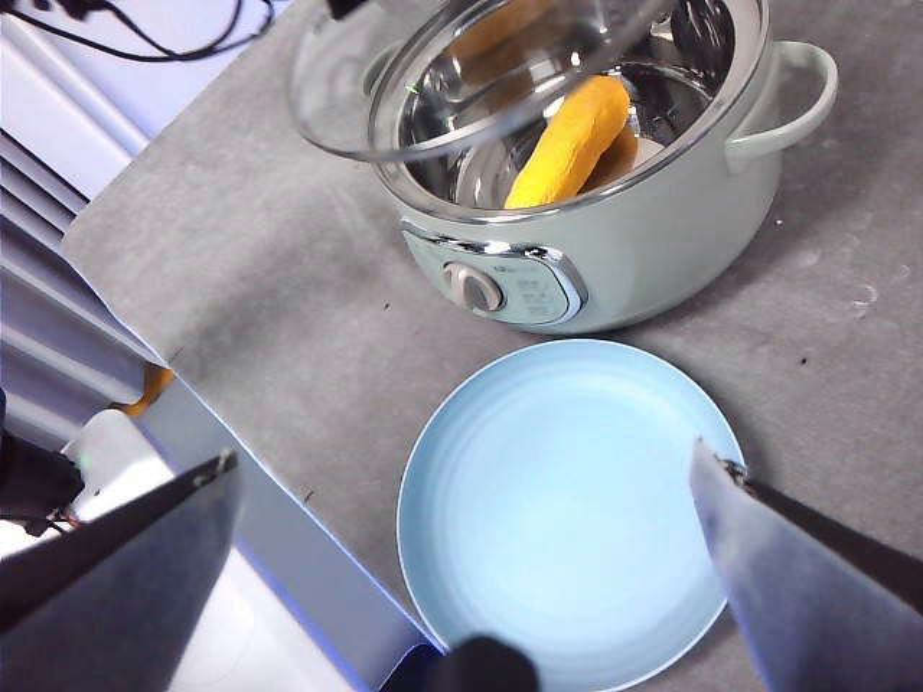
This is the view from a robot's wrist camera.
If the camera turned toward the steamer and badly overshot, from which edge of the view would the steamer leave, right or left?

Left

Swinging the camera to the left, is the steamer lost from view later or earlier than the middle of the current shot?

Earlier

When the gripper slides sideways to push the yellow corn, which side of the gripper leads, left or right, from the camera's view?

Right

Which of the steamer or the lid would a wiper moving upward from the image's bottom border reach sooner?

The steamer

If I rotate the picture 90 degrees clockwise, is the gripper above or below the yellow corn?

Above

